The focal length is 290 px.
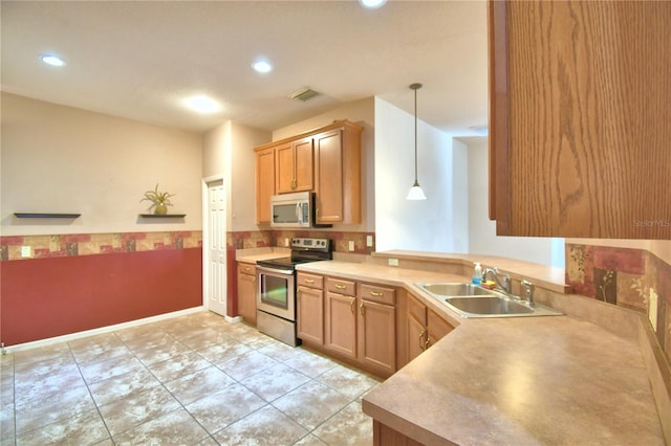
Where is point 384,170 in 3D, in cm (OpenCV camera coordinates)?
(59, -64, 348)

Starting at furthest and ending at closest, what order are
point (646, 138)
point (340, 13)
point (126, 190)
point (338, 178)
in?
point (126, 190) → point (338, 178) → point (340, 13) → point (646, 138)

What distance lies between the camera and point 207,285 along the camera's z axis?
4594 mm

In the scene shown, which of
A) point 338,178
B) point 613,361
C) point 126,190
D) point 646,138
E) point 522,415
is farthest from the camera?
point 126,190

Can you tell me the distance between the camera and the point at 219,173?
14.2ft

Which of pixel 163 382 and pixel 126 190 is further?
pixel 126 190

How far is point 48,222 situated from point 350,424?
3.98 m

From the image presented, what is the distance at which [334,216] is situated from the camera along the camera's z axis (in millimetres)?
3332

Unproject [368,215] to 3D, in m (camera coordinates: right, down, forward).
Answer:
(0.39, -0.09, 3.39)

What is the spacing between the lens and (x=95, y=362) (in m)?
2.90

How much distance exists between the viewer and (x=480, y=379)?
0.95m

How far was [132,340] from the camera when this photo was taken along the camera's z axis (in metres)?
3.44

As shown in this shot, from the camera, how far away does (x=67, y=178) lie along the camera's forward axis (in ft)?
11.5

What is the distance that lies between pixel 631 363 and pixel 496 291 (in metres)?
0.98

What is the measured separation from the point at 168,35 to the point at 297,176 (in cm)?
190

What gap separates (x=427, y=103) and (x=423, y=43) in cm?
130

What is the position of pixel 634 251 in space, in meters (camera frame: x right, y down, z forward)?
(1.29, 0.12, 1.24)

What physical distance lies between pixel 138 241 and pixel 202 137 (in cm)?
186

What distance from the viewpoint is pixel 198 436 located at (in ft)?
6.15

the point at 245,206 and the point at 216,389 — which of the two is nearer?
the point at 216,389

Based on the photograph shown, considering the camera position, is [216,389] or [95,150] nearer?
[216,389]

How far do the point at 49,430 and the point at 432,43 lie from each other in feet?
12.9

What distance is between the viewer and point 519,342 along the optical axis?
1.24 meters
